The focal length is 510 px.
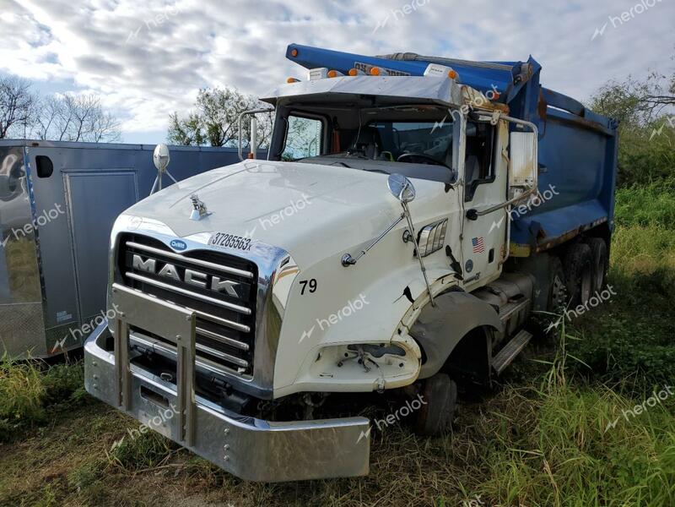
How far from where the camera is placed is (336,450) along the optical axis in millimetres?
2635

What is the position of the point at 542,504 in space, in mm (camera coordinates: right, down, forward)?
(1168, 1422, 2918)

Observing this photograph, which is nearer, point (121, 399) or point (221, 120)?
point (121, 399)

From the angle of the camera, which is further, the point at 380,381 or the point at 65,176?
the point at 65,176

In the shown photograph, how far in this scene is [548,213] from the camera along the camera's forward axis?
614cm

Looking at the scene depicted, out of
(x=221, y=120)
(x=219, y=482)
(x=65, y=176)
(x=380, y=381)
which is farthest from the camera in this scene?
(x=221, y=120)

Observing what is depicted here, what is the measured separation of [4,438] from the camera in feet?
12.6

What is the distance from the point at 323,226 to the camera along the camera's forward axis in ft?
9.36

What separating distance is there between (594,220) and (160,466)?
651 centimetres

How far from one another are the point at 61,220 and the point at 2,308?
38.1 inches

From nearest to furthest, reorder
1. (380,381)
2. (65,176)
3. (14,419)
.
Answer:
(380,381) < (14,419) < (65,176)

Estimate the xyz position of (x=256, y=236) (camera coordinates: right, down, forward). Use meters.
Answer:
(-0.43, -0.09, 2.71)

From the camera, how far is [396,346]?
2.88 m

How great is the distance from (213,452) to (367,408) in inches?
49.4

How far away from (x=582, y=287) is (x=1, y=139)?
715cm

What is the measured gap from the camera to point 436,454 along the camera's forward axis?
3.48 m

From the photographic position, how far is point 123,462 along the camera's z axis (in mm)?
3490

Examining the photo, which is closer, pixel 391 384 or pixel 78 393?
pixel 391 384

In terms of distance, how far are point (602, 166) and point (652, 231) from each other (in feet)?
16.4

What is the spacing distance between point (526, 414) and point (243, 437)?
2290 millimetres

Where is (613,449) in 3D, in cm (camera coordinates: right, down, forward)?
(169, 120, 314)

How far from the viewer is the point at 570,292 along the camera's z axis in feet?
22.4

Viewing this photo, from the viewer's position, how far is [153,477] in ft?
11.1
